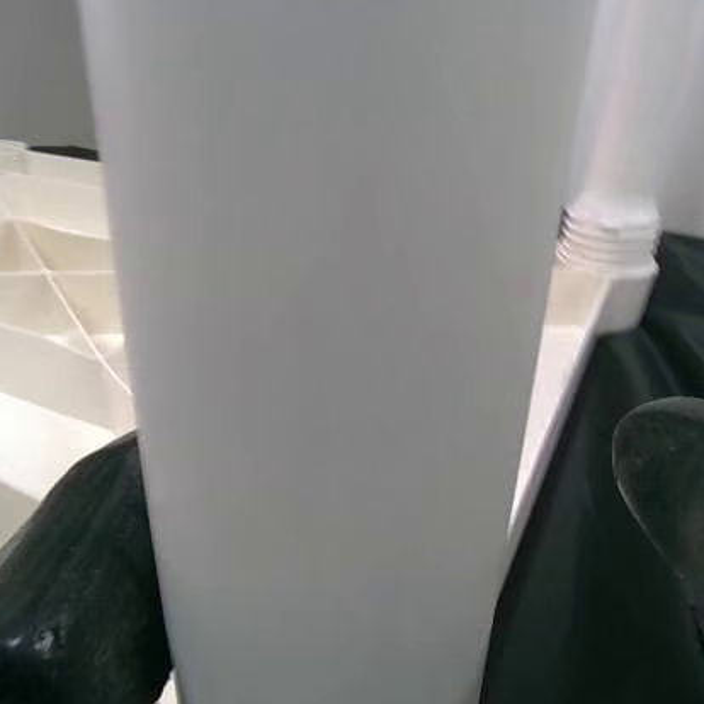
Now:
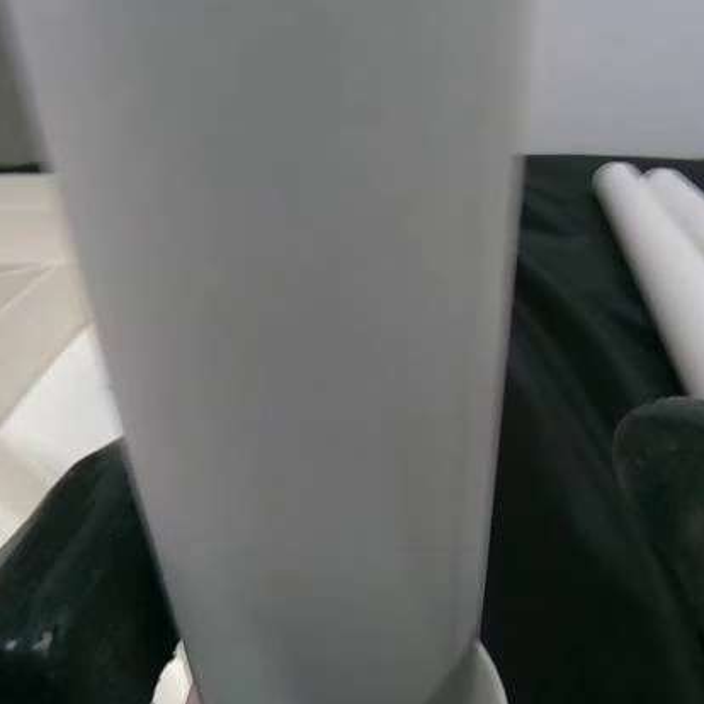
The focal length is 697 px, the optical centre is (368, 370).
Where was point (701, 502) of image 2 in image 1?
on the gripper
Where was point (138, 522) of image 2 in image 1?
on the gripper
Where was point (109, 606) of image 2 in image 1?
on the gripper
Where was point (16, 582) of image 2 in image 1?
on the gripper
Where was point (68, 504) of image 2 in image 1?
on the gripper
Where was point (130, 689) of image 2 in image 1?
on the gripper
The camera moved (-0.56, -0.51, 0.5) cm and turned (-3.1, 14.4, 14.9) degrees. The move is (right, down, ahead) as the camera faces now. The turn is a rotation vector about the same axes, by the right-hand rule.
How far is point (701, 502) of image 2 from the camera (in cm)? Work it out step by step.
Same point in image 1: it moves with the camera, so can't triangulate
Estimated depth ≈ 7.7 cm
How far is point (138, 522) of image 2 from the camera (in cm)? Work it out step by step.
Same point in image 1: it moves with the camera, so can't triangulate
Estimated depth ≈ 6.8 cm
